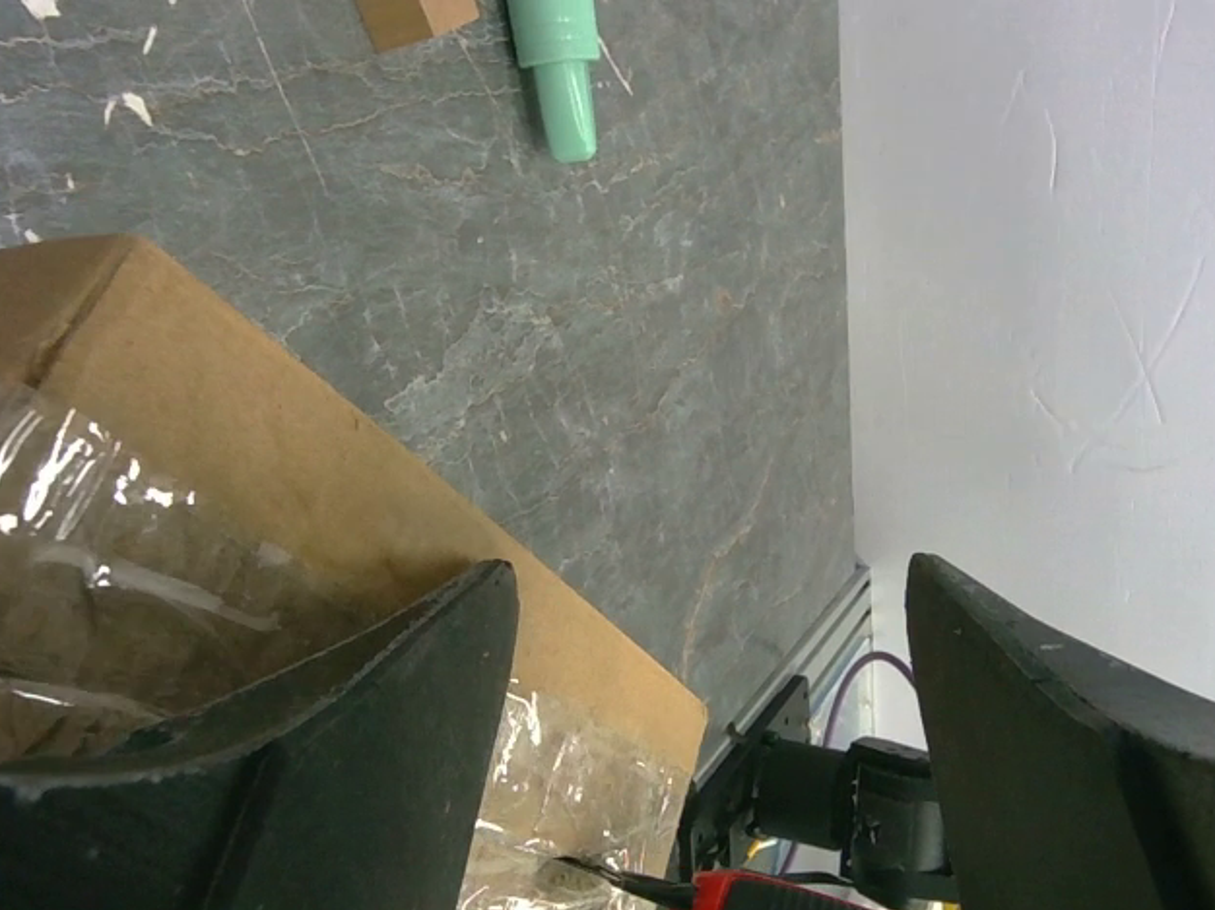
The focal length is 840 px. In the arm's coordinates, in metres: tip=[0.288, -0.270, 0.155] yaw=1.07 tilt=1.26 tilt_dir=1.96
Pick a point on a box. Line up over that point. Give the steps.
Box: pixel (80, 319)
Where the gripper would land: (547, 560)
Offset right in the picture ≈ -0.082 m
Offset up in the picture ≈ 0.038 m
Picture right, in the arm's axes = (cos(yaw), sin(yaw)) = (cos(1.07), sin(1.07)) = (0.480, 0.877)
Picture up, in the arm's axes = (-sin(yaw), cos(yaw)) = (-0.877, 0.480)
Move = offset right × picture right + offset up × picture up = -0.082 × (0.480, 0.877) + 0.038 × (-0.877, 0.480) = (-0.073, -0.054) m
Goal = tip + move = (0.288, -0.270) + (-0.073, -0.054) = (0.215, -0.324) m
Length of the move = √((-0.073)² + (-0.054)²) = 0.091 m
Lined up before moving (within 0.02 m)? 0.091 ≥ 0.02, so no
